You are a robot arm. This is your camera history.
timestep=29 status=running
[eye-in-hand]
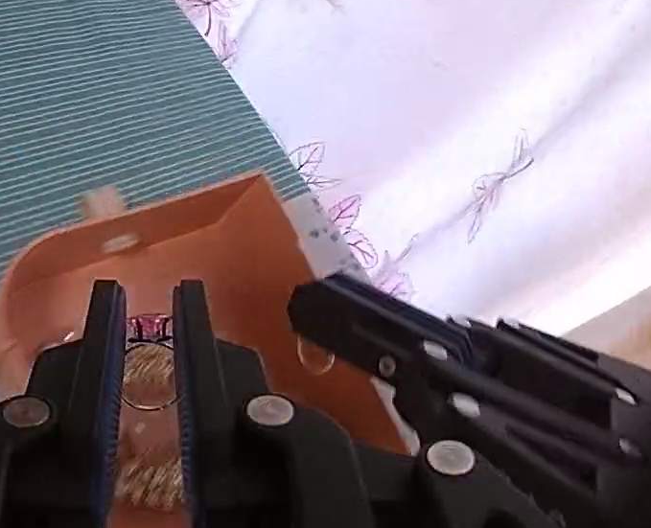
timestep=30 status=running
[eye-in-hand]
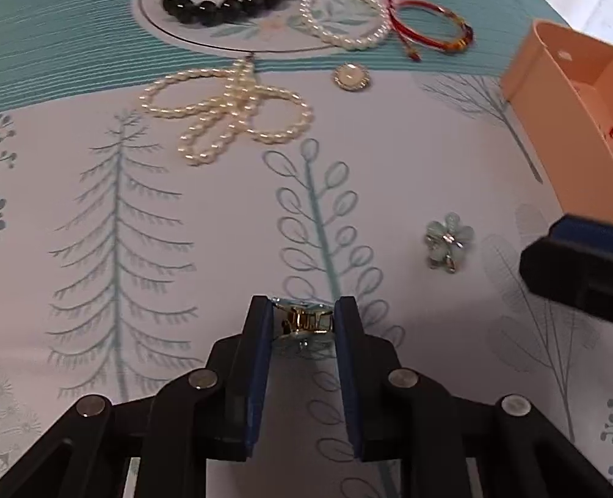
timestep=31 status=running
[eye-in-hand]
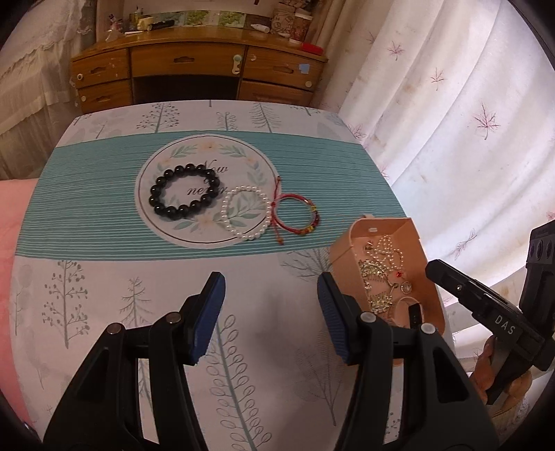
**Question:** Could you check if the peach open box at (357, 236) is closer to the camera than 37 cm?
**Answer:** Yes

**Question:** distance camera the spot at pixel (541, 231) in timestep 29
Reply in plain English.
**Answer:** It's roughly 36.1 cm from the lens.

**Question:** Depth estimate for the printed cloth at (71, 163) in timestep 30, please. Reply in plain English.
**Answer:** It's roughly 14.9 cm from the lens.

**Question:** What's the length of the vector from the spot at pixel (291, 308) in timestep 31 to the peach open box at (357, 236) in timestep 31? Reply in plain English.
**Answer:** I'd say 13.4 cm.

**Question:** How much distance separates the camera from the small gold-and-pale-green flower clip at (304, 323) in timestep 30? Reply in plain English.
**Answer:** About 12.5 cm.

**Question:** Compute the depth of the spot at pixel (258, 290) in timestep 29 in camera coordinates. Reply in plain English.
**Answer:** Somewhere near 27.8 cm.

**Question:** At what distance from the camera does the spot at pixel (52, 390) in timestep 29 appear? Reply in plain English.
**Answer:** It's 8.7 cm away.

